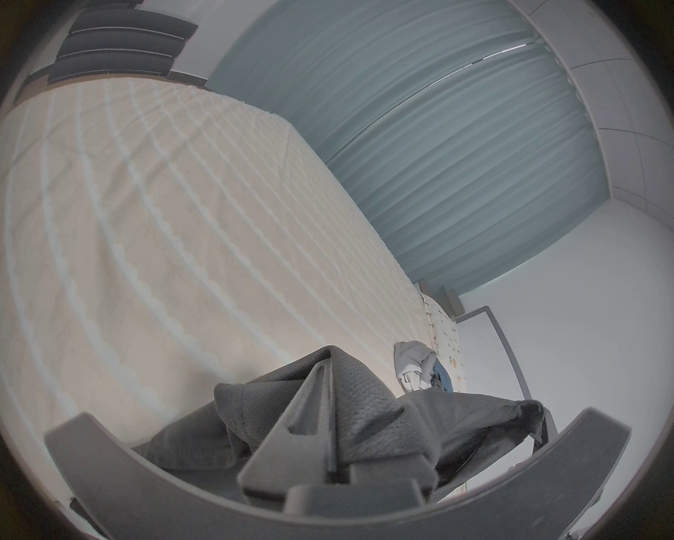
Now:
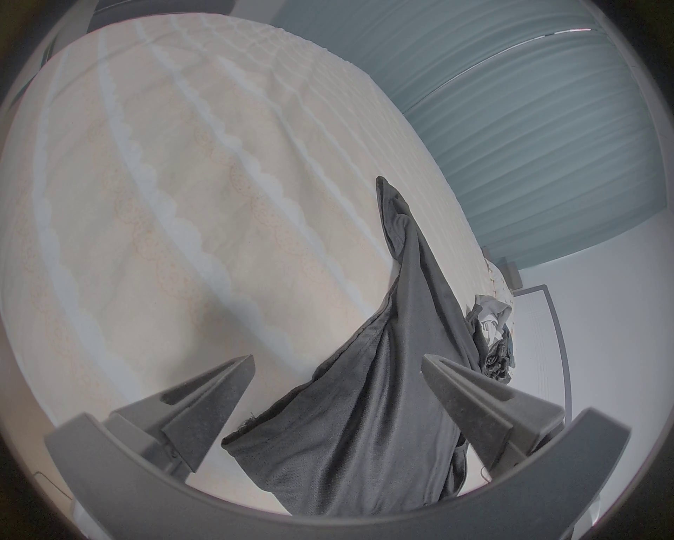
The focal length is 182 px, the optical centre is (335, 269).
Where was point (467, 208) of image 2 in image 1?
[398, 246]
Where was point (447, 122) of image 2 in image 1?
[371, 165]
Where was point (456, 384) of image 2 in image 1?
on the gripper
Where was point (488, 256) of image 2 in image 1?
[425, 288]
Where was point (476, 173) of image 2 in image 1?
[402, 211]
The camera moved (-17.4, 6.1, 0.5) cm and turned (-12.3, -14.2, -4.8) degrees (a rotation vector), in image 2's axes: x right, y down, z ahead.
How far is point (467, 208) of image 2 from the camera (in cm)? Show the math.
In image 1: (398, 246)
Lens distortion: too large to triangulate
Depth ≈ 127.2 cm
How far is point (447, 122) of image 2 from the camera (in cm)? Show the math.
In image 1: (371, 165)
Lens distortion: too large to triangulate
Depth ≈ 95.7 cm
